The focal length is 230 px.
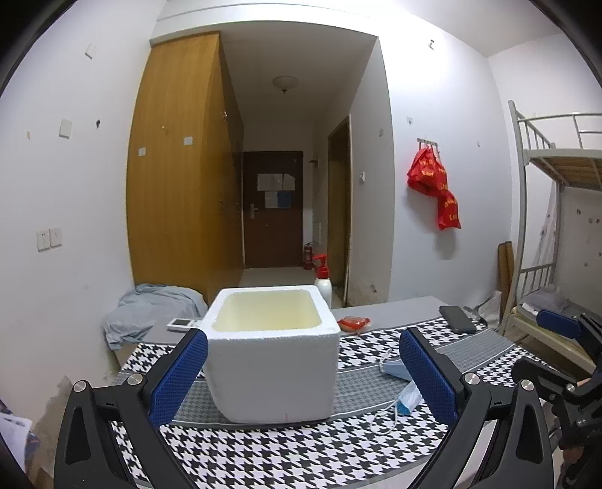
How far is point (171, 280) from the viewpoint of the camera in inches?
55.99

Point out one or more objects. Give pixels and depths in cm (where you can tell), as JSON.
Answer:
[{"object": "white foam box", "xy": [273, 357], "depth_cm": 25.4}, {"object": "bunk bed", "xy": [557, 241]}]

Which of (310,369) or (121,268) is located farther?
(121,268)

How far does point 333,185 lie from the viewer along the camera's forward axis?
2868 millimetres

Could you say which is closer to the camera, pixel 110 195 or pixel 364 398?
pixel 364 398

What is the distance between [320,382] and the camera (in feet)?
0.89

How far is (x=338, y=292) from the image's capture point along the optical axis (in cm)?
287.9

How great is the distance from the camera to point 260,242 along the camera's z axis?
3994 mm

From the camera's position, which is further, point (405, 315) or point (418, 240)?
point (418, 240)

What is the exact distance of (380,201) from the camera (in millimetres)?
1642

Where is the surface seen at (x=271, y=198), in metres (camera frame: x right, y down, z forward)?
(-0.538, -1.094, 3.856)

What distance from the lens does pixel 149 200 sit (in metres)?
1.27

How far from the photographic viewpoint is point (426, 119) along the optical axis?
1.33 metres

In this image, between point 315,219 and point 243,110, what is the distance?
7.063 feet

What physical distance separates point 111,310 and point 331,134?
9.546 feet

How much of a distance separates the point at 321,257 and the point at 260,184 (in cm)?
360.5

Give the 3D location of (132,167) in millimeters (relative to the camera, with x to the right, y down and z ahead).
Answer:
(-1183, -655, 1191)

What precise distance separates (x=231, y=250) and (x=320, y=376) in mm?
2569
